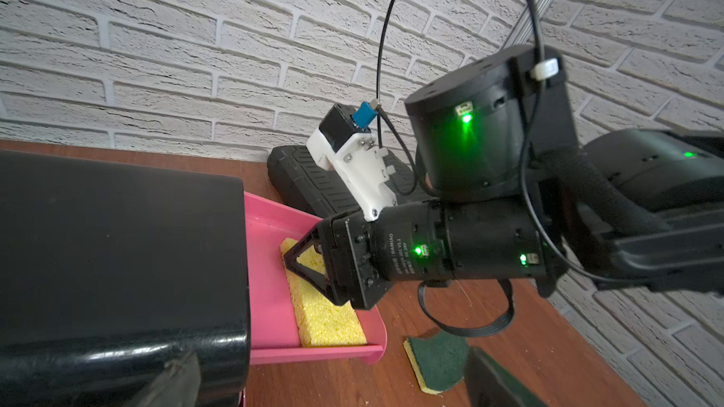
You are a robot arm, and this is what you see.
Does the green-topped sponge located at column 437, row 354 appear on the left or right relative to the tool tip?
right
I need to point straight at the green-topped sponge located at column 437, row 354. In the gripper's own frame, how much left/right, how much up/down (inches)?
5.9 right, 10.7 down
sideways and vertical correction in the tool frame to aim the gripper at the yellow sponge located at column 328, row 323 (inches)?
0.2 left, 5.5 down
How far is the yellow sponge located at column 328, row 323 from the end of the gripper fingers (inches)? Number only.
7.6
